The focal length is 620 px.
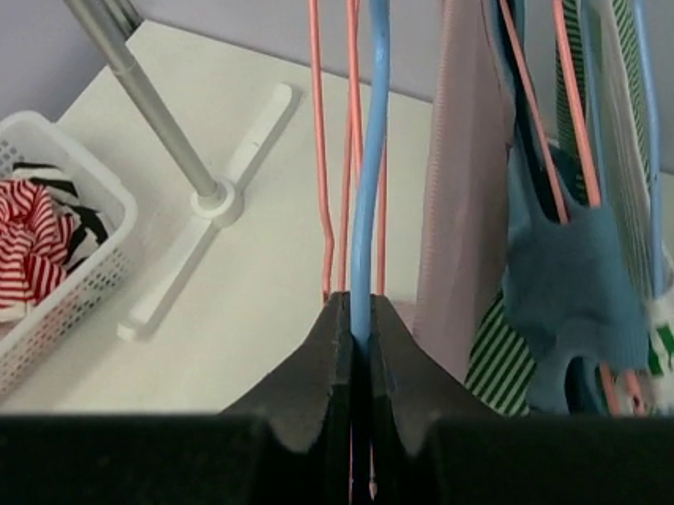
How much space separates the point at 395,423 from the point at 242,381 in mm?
602

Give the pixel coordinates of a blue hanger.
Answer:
[379, 76]

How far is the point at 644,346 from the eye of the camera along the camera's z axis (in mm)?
249

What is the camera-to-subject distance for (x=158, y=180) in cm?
80.0

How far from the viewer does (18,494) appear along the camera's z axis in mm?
33

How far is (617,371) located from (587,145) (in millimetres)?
98

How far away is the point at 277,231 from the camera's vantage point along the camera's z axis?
72.8 cm

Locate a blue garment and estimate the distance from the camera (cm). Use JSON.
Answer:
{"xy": [576, 273], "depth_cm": 25.8}

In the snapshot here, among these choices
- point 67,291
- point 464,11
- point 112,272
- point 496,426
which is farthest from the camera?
point 112,272

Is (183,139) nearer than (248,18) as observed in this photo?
Yes

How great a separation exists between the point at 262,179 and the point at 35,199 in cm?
25.5

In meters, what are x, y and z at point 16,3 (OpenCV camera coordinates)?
(-0.423, -0.329, 0.817)

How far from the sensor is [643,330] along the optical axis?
249mm

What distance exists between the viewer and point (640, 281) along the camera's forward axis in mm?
252

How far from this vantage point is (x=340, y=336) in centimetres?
11.1

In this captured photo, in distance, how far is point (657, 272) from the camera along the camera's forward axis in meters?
0.249

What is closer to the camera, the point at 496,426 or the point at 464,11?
the point at 496,426

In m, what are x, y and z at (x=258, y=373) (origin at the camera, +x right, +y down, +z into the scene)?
(-0.082, 0.125, 0.655)

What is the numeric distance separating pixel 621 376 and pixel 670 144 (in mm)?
448
